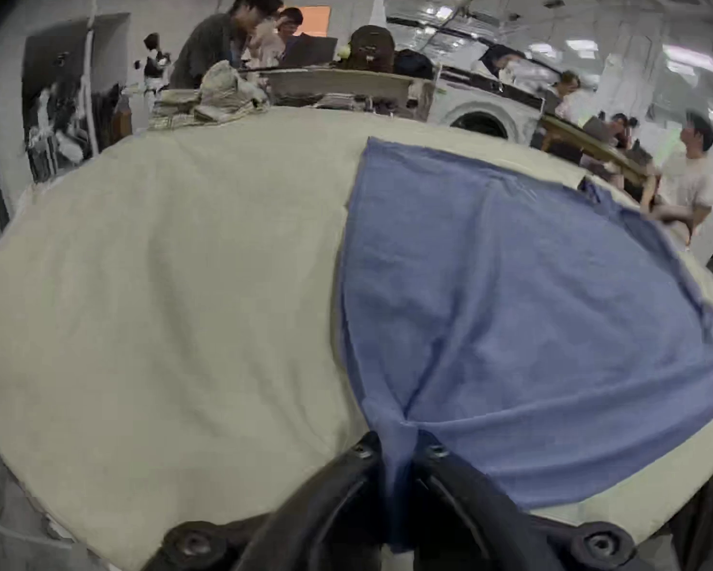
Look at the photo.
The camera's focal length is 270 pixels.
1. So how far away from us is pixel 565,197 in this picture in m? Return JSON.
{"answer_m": 0.343}
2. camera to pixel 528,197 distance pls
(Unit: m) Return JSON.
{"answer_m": 0.298}
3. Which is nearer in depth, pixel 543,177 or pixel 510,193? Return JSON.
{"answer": "pixel 510,193"}
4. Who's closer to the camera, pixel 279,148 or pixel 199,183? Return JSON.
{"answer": "pixel 199,183"}
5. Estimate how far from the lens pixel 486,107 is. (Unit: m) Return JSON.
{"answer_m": 1.091}
